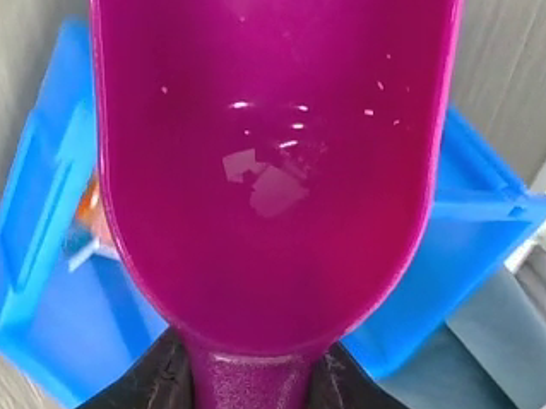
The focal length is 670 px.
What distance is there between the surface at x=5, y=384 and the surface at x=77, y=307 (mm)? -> about 150mm
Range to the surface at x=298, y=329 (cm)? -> about 11.6cm
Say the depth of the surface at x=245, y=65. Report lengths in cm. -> about 11.3cm
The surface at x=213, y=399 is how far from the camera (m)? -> about 0.122m
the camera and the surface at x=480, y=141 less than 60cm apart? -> yes
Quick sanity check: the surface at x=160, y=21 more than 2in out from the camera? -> yes
